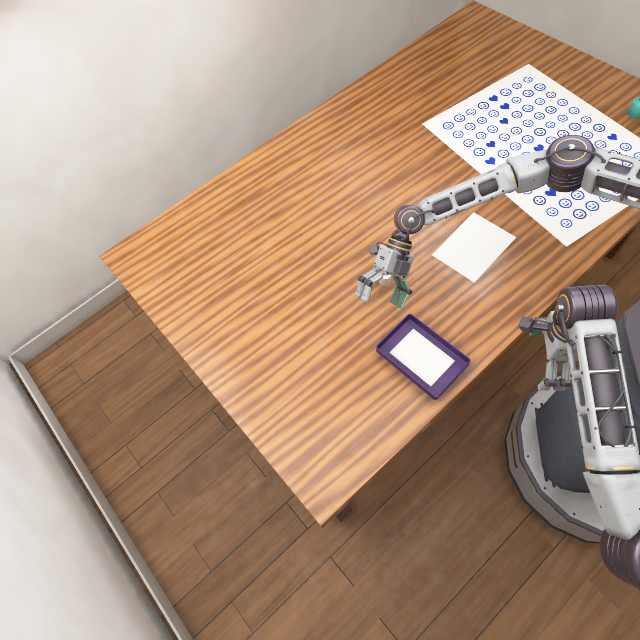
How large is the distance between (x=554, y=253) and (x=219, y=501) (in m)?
1.53

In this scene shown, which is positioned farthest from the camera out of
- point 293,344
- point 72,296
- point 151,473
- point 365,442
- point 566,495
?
point 72,296

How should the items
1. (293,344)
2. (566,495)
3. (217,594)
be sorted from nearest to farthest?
1. (293,344)
2. (566,495)
3. (217,594)

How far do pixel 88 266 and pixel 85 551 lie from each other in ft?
4.12

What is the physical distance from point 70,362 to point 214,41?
5.153 feet

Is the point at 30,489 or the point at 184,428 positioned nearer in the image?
the point at 30,489

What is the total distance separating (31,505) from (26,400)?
809 millimetres

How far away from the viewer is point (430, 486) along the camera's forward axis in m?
1.95

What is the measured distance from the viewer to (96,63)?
1776 millimetres

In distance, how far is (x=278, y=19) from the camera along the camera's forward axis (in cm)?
216.3

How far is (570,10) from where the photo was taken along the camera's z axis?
252.6 centimetres

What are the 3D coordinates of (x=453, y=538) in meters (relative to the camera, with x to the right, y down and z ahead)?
(0.496, 0.812, 1.851)

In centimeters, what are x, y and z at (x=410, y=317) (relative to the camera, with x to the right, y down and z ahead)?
(26.5, -0.7, 145.8)

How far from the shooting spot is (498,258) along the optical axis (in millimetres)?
1537

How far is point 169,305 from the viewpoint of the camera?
157.5cm

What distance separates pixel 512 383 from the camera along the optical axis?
210.6cm

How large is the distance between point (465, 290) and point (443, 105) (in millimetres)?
815

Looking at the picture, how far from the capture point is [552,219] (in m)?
1.58

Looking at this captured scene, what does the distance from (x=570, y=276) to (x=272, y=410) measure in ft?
3.15

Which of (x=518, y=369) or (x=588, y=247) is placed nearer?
(x=588, y=247)

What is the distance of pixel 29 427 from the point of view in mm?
2046

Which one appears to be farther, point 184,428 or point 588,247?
point 184,428

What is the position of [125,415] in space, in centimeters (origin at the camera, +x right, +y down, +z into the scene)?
(-86.3, 42.4, 221.1)
